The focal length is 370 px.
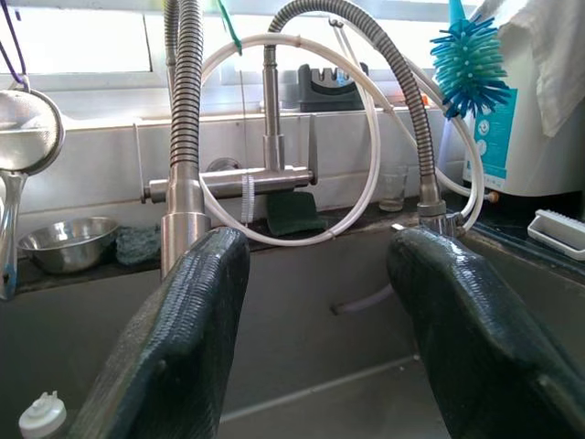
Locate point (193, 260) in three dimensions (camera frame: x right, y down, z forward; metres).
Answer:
(-0.021, 0.009, 0.073)

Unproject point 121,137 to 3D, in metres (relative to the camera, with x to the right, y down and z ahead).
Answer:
(-0.185, -0.083, 0.383)

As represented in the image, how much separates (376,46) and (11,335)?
1.393 feet

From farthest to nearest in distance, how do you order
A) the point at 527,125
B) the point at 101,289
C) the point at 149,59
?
1. the point at 149,59
2. the point at 527,125
3. the point at 101,289

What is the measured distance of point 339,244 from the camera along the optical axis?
17.29 inches

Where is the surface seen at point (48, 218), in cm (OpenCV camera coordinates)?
(-25.7, 0.2, 37.5)

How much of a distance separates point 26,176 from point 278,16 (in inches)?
11.15

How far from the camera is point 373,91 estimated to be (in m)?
0.382

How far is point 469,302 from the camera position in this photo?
6.4 cm

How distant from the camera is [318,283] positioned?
1.456ft

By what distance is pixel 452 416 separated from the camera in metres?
0.071

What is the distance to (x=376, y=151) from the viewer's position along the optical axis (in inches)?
18.52

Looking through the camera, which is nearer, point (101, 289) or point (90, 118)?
point (101, 289)

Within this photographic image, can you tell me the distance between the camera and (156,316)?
0.059m

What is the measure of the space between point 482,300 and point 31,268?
402 millimetres

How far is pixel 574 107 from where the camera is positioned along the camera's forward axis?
38.2 cm

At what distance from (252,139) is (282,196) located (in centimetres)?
7.8

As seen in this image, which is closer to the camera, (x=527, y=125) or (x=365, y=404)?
(x=527, y=125)

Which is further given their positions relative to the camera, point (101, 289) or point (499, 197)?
point (499, 197)

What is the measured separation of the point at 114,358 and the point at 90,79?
1.545 feet

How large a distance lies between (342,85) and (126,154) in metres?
0.284

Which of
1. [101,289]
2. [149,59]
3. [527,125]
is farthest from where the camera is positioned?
[149,59]

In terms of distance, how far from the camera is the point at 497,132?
1.447ft
